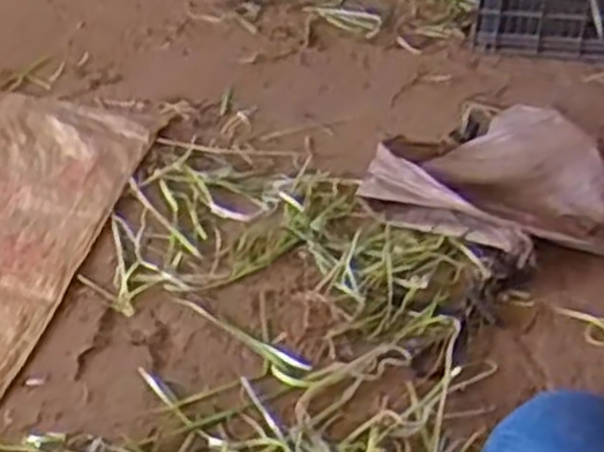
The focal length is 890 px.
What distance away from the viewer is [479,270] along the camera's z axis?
125.8 cm

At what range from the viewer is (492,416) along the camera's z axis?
3.483 feet

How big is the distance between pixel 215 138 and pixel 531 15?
2.162 feet

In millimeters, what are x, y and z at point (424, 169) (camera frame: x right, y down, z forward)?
(177, -81, 1328)

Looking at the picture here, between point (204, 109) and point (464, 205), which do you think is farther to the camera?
point (204, 109)

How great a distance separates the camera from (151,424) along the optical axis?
1044 millimetres

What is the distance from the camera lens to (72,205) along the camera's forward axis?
1.380m

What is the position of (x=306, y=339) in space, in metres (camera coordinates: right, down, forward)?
(0.006, 0.150, 1.172)

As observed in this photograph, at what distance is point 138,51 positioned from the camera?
180.0 cm

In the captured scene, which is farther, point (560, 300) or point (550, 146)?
point (550, 146)

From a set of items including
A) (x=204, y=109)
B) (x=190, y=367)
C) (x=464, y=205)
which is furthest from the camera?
(x=204, y=109)

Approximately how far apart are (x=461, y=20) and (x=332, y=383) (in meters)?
0.996

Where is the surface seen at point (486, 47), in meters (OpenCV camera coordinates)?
(0.351, -0.338, 1.772)

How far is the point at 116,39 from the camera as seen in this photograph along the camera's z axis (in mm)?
1837

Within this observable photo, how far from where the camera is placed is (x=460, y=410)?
1.063 m

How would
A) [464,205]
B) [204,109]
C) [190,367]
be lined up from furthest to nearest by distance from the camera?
[204,109], [464,205], [190,367]

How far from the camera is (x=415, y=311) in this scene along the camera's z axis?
1207mm

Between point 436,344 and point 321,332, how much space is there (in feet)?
0.493

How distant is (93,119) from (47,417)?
65.6 cm

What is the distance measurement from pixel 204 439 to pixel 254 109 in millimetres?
749

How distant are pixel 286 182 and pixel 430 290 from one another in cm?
31.8

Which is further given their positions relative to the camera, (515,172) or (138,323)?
(515,172)

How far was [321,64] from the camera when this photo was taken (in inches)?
69.07
